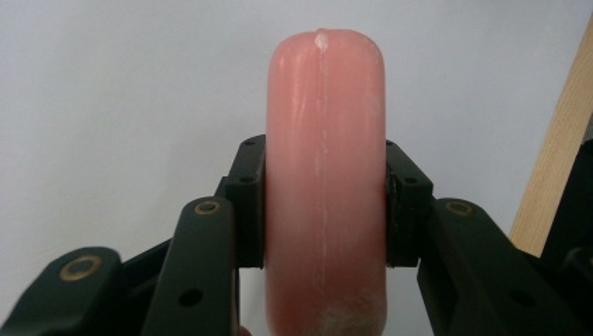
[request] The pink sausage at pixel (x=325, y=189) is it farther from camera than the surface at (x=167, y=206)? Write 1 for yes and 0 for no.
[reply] 0
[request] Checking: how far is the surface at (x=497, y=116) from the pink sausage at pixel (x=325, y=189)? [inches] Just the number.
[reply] 5.2
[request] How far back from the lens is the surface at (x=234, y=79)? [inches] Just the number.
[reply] 5.9
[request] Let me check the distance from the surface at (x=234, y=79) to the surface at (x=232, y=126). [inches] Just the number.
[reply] 0.9
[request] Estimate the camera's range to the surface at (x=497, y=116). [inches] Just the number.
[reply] 6.0
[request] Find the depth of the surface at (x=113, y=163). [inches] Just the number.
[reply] 5.6
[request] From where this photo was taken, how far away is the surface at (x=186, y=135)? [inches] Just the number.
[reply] 5.7
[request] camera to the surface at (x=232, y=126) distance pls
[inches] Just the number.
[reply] 5.8
